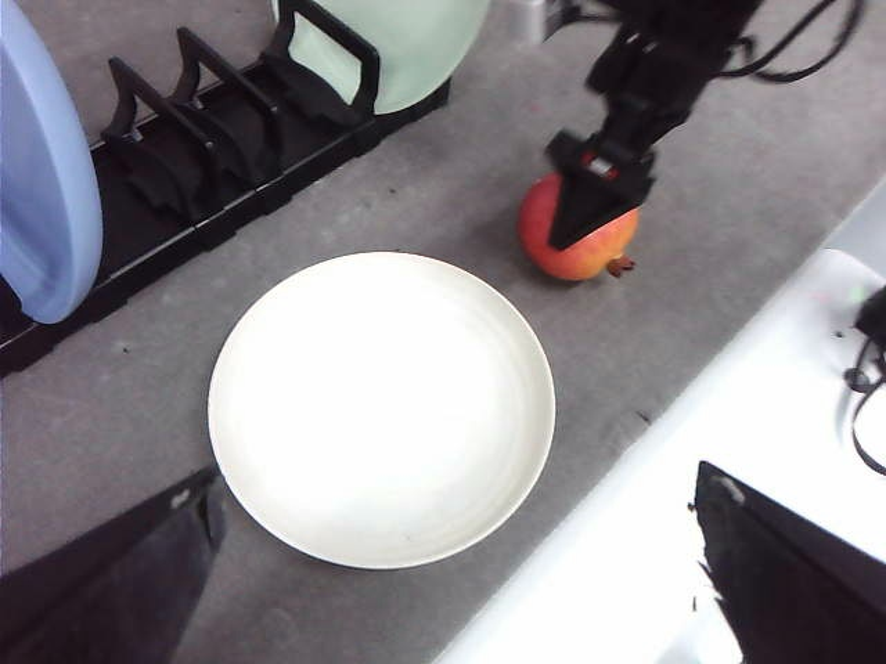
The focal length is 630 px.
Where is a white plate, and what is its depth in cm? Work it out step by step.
Pixel: (382, 388)
Edges: (209, 410), (554, 410)
Size in pixels = 554 - 209 = 345 px
Actual size ≈ 20.2 cm
Distance = focal length * actual size / size in pixels = 630 * 20.2 / 345 = 36.9 cm
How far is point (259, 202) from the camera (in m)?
0.445
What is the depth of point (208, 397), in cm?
38.3
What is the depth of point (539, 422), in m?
0.387
